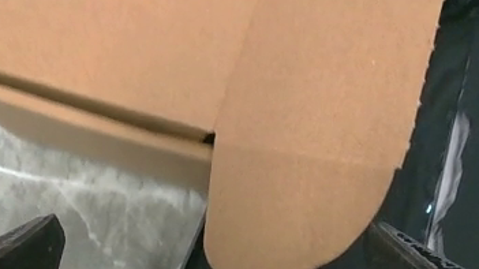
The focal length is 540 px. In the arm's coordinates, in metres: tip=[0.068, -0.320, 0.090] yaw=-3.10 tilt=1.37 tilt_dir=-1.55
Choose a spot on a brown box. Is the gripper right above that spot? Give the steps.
Brown box: pixel (165, 14)
Where the gripper would land: (207, 251)
Error right in the image ≈ -0.019 m
Error up in the image ≈ 0.084 m
Image right, in the arm's axes = (cos(yaw), sin(yaw)) = (cos(-3.10), sin(-3.10)) = (-0.999, -0.042)
Image up, in the arm's axes = (-sin(yaw), cos(yaw)) = (0.042, -0.999)
Move = error right × image right + error up × image up = -0.019 × (-0.999, -0.042) + 0.084 × (0.042, -0.999) = (0.023, -0.083) m
Target = tip + move = (0.068, -0.320) + (0.023, -0.083) = (0.091, -0.403) m
Distance to move = √(0.023² + (-0.083)²) = 0.086 m
Lined up (within 0.02 m)? 0.086 ≥ 0.02, so no
